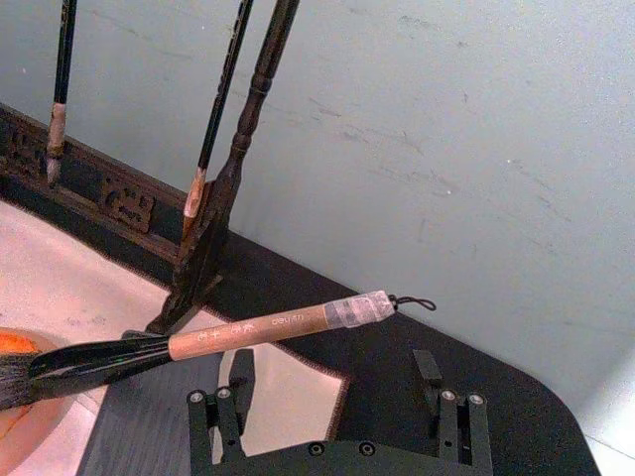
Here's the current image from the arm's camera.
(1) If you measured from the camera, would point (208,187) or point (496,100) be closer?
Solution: point (208,187)
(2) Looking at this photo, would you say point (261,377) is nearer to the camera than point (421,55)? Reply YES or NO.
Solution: YES
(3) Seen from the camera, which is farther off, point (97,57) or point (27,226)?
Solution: point (97,57)
